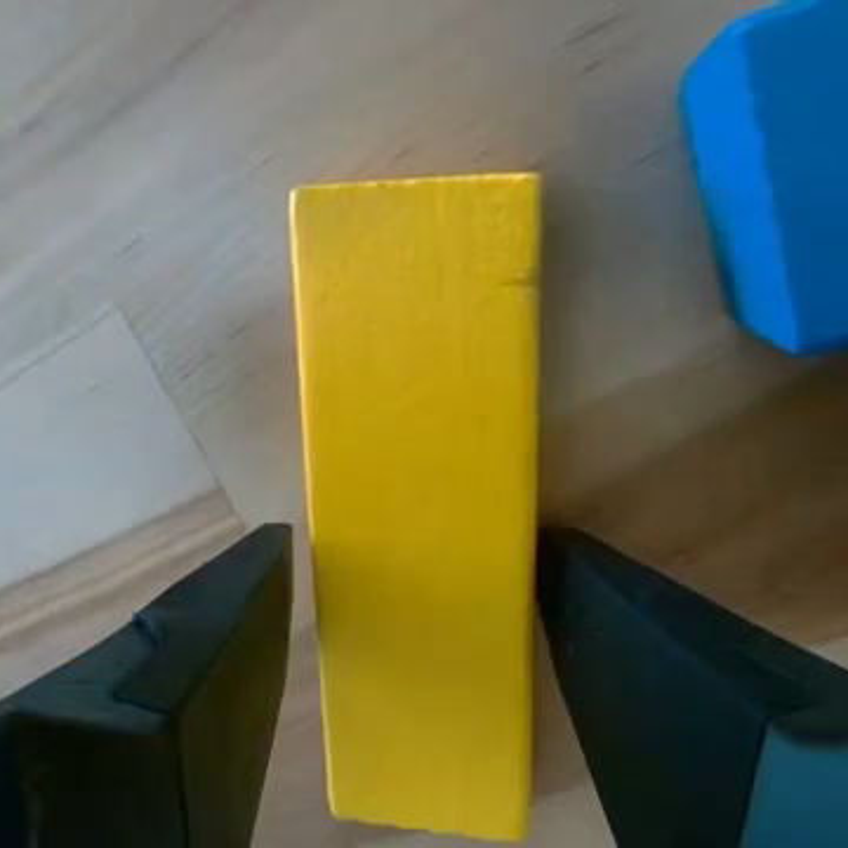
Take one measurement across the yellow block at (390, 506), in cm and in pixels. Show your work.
Real size ≈ 2.8 cm
Edges: (309, 506), (533, 506)
Apparent size = 533 − 309 = 224 px
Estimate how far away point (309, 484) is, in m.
0.10
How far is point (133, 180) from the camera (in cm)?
10.5
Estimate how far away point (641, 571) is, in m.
0.09
